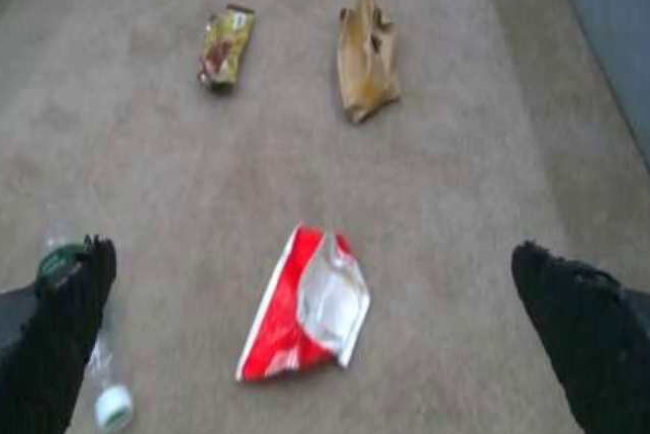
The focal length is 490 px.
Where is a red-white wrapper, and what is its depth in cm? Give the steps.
Pixel: (315, 302)
Edge pixels: (290, 370), (341, 236)
Size in pixels = √((341 − 290)² + (370 − 236)²) = 143 px
Physical size ≈ 13.2 cm
Depth = focal length × physical size ÷ size in pixels = 490 × 13.2 ÷ 143 = 45.2 cm
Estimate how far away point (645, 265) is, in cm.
49.6
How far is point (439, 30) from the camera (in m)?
0.788
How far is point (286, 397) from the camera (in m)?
0.455
